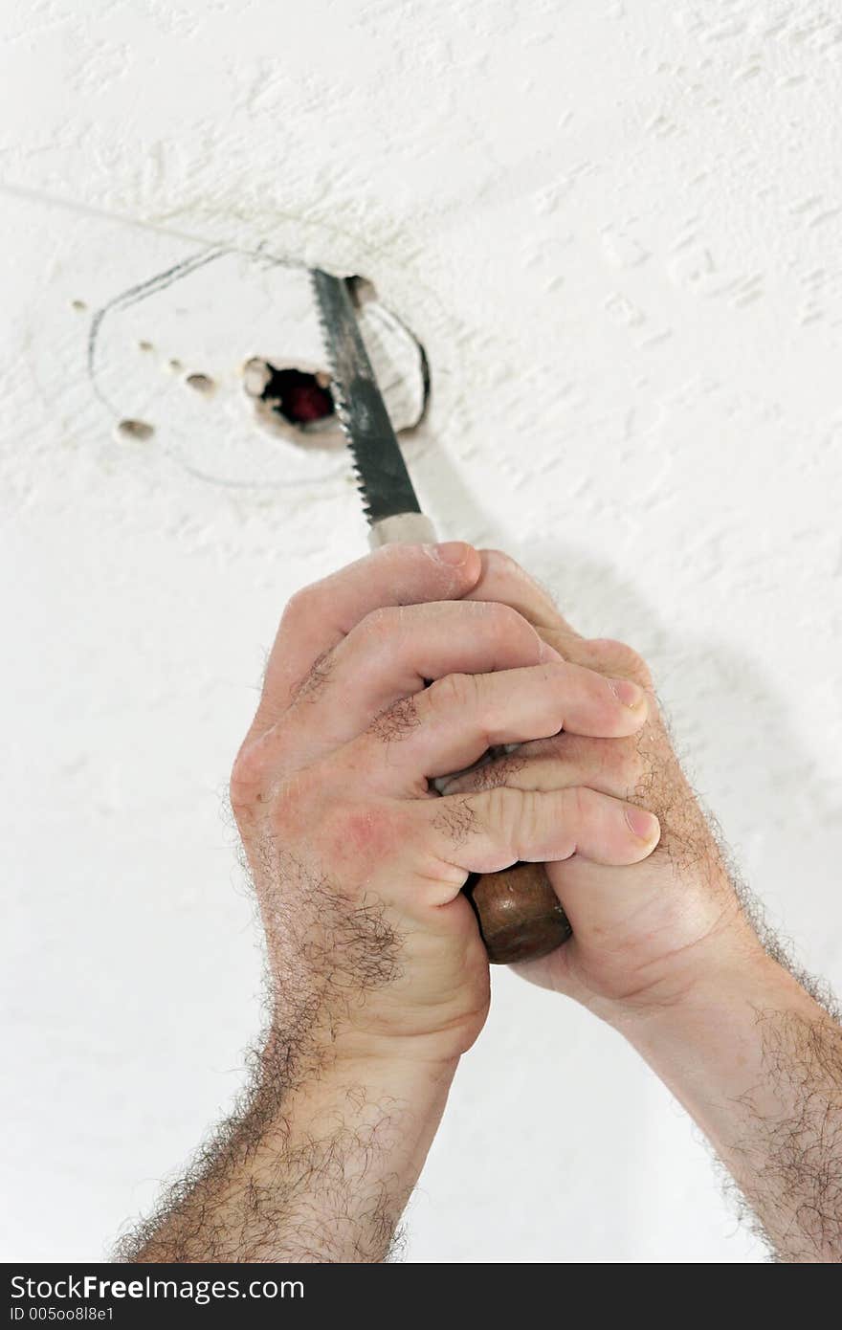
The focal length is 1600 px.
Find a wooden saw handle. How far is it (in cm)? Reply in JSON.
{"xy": [517, 887], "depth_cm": 43.9}
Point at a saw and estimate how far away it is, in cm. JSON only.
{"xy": [402, 519], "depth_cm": 49.3}
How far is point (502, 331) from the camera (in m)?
0.578
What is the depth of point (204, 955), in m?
0.732
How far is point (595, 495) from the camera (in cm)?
61.9
